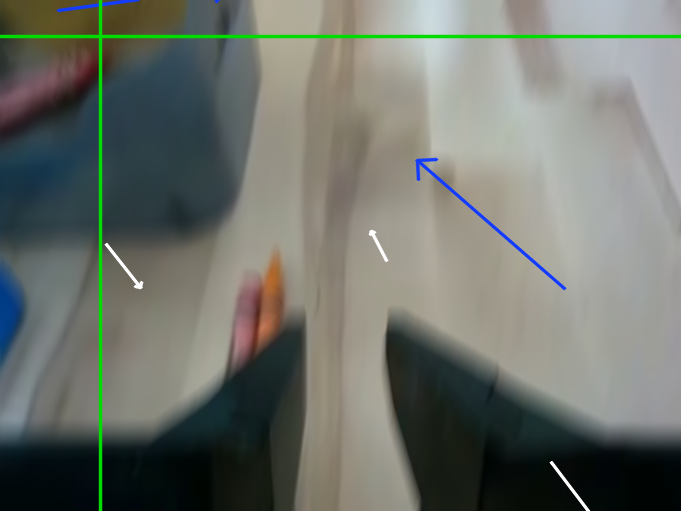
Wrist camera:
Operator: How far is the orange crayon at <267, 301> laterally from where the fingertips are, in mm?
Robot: Left 24 millimetres.
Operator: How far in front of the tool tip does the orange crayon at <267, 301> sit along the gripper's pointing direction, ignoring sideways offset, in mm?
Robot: 52 millimetres.
